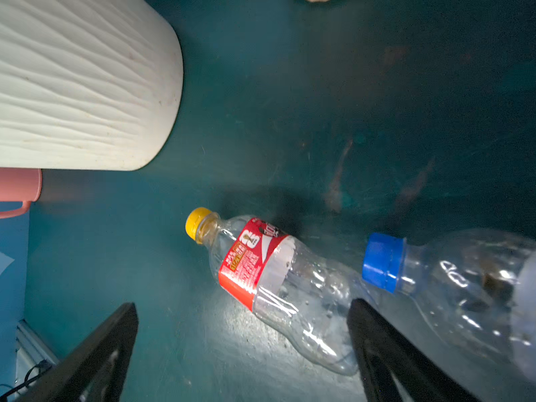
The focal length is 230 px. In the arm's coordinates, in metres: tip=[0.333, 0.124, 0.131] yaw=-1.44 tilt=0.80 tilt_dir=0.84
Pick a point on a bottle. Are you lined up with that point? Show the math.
Bottle: at (298, 289)
Going straight down, the gripper lands at: (288, 276)
Offset right in the image ≈ 0.005 m
Offset up in the image ≈ -0.008 m
Image right, in the arm's axes = (cos(yaw), sin(yaw)) = (cos(-1.44), sin(-1.44)) = (0.130, -0.991)
Image up, in the arm's axes = (-sin(yaw), cos(yaw)) = (0.991, 0.130)
Move = offset right · image right + offset up · image up = 0.005 · (0.130, -0.991) + (-0.008) · (0.991, 0.130) = (-0.007, -0.006) m
New position = tip + move = (0.333, 0.124) + (-0.007, -0.006) = (0.326, 0.118) m
Length of the move = √((-0.007)² + (-0.006)²) = 0.009 m
Lined up (within 0.02 m)? 0.009 < 0.02, so yes
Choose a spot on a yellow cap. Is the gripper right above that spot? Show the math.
Yellow cap: at (197, 215)
Going straight down, the gripper lands at: (288, 276)
Offset right in the image ≈ -0.091 m
Offset up in the image ≈ 0.036 m
Image right, in the arm's axes = (cos(yaw), sin(yaw)) = (cos(-1.44), sin(-1.44)) = (0.130, -0.991)
Image up, in the arm's axes = (-sin(yaw), cos(yaw)) = (0.991, 0.130)
Move = offset right · image right + offset up · image up = -0.091 · (0.130, -0.991) + 0.036 · (0.991, 0.130) = (0.024, 0.095) m
New position = tip + move = (0.333, 0.124) + (0.024, 0.095) = (0.357, 0.219) m
Length of the move = √(0.024² + 0.095²) = 0.098 m
Lined up (within 0.02 m)? 0.098 ≥ 0.02, so no
